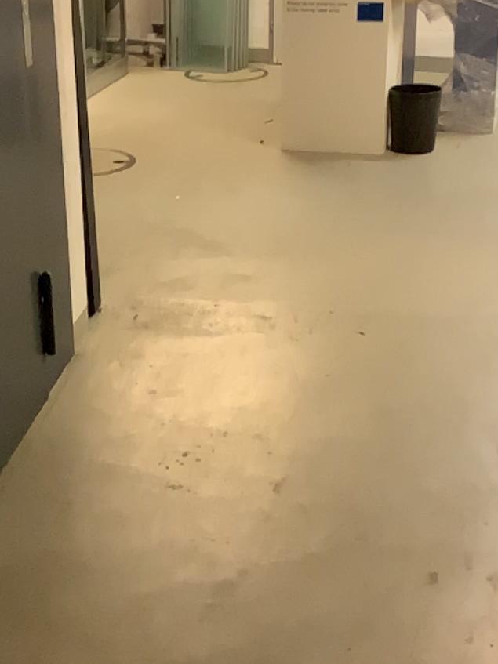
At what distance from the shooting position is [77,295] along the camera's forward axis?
174 inches

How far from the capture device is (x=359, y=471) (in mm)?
3750

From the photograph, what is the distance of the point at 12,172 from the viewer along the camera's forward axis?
385 centimetres

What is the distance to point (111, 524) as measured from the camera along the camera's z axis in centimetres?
348

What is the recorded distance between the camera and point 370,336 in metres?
4.71

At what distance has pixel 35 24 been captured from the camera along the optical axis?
13.0ft

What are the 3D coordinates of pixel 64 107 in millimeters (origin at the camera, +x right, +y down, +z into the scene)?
(-627, -766, 4225)

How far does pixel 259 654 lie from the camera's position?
9.67ft

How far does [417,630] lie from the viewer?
119 inches

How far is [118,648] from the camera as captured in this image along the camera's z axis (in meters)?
2.96

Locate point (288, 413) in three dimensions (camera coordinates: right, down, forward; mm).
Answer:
(129, 266, 4112)
